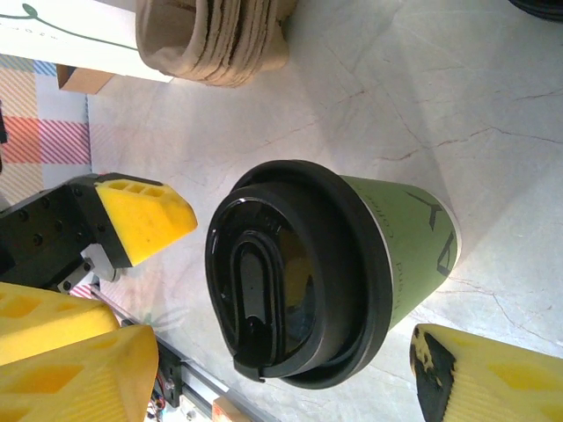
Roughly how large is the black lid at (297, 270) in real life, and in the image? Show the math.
Physical span ≈ 8.4 cm
Opposite edges: (294, 161), (301, 386)
Span in pixels = √((301 − 294)² + (386 − 161)²) = 225 px
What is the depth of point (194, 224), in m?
0.211
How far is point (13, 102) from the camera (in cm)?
65.0
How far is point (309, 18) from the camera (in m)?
0.255
